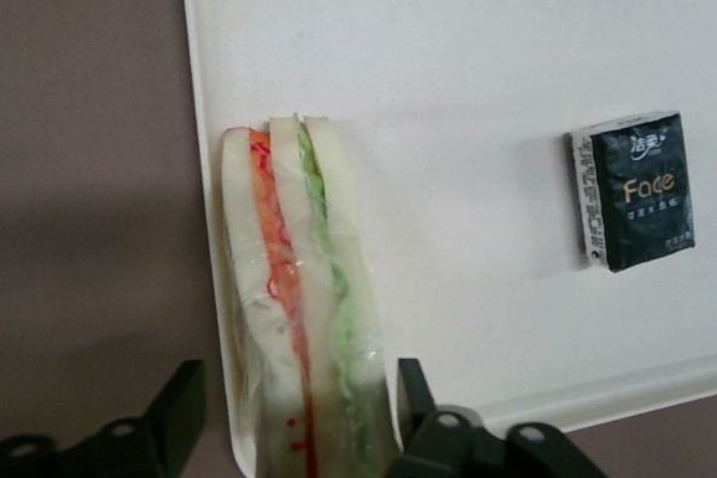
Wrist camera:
> I'd like to know the width of the black packet. Tell me briefly.
The black packet measures 2.2 inches across.
> Tell me: the tray or the sandwich, which is nearer the camera? Use a full sentence.
In the depth comparison of the tray and the sandwich, the closer one is the sandwich.
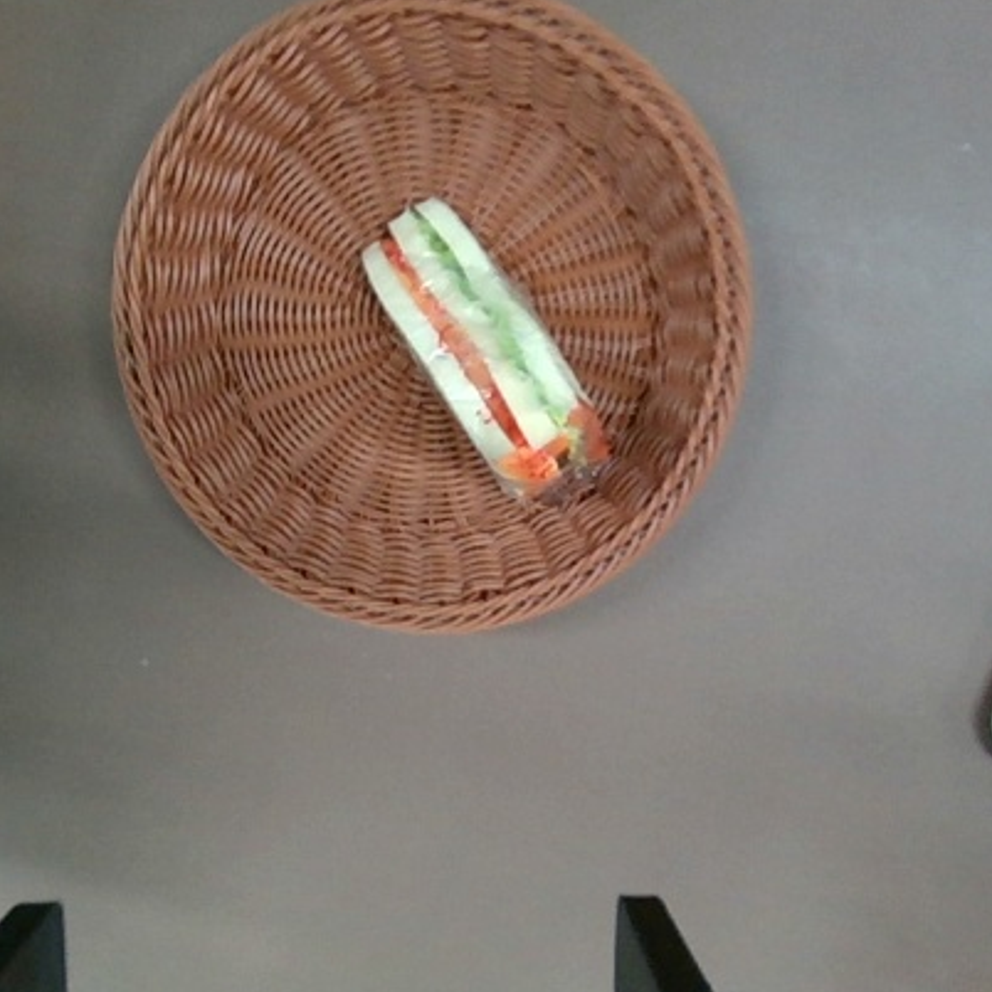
> I'd like to know the width of the sandwich. Tell me briefly.
The sandwich measures 2.0 inches across.
> Tell me: the sandwich or the round woven basket, which is nearer the camera? Use a full sentence.
In the depth comparison of the sandwich and the round woven basket, the closer one is the sandwich.
